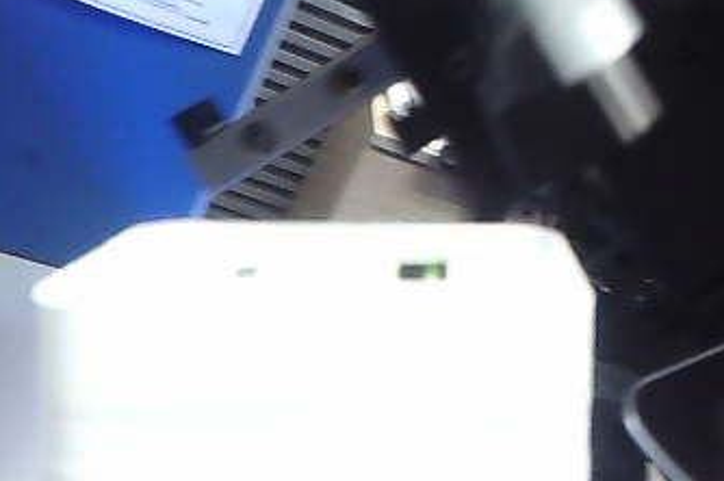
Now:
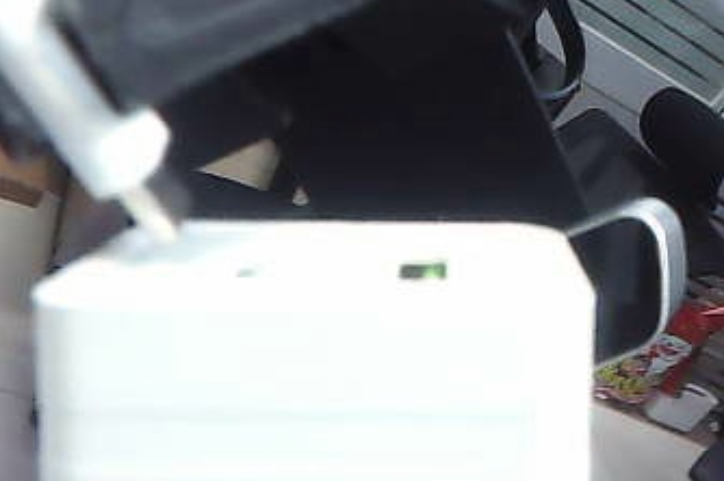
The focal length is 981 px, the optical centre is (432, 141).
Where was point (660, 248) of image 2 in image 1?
moved
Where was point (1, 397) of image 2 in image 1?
hidden
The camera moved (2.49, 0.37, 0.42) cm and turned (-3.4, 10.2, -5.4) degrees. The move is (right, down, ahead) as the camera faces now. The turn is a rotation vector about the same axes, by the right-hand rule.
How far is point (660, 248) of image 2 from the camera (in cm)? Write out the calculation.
Match in image 1: it moved, so can't triangulate
Estimated depth ≈ 16.9 cm
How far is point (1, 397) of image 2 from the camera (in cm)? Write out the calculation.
Match in image 1: hidden, so can't triangulate
Estimated depth ≈ 174.1 cm
